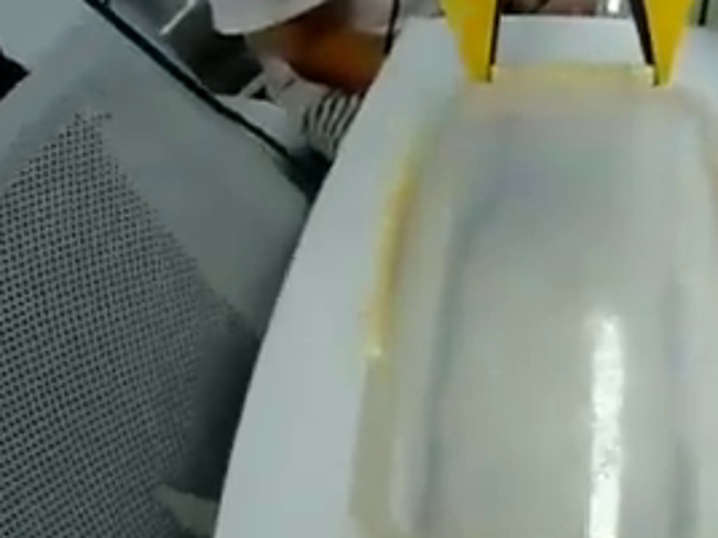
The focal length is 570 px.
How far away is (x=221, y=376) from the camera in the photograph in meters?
0.298

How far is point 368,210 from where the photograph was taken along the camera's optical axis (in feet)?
1.075

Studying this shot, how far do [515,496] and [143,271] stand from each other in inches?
7.98

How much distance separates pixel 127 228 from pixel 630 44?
0.364 meters

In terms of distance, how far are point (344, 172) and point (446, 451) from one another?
21.1 centimetres

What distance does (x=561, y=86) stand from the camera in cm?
20.8

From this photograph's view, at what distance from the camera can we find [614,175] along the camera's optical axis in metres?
0.225

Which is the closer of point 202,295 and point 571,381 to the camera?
point 571,381

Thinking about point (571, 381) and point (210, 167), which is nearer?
point (571, 381)

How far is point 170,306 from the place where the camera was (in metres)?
0.281

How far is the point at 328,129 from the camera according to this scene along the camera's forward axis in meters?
0.650

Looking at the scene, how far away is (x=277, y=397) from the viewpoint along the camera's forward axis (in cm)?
27.1

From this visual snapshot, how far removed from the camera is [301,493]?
0.238 metres

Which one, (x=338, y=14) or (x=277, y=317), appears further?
(x=338, y=14)

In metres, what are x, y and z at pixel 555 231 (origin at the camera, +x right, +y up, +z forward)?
(0.080, 0.016, 0.224)

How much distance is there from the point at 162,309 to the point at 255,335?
6.1 cm

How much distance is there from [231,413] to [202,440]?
23 millimetres

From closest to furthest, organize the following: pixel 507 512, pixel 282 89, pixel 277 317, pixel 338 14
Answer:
pixel 507 512 < pixel 277 317 < pixel 338 14 < pixel 282 89

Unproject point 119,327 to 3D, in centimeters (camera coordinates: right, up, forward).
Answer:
(-11.9, -2.3, 25.8)

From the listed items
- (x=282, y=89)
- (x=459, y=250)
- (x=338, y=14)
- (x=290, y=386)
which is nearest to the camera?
(x=459, y=250)

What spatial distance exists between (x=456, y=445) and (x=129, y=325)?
0.170 m

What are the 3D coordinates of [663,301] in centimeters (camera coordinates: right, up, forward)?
(11.4, -1.1, 19.2)

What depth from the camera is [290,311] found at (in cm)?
30.0
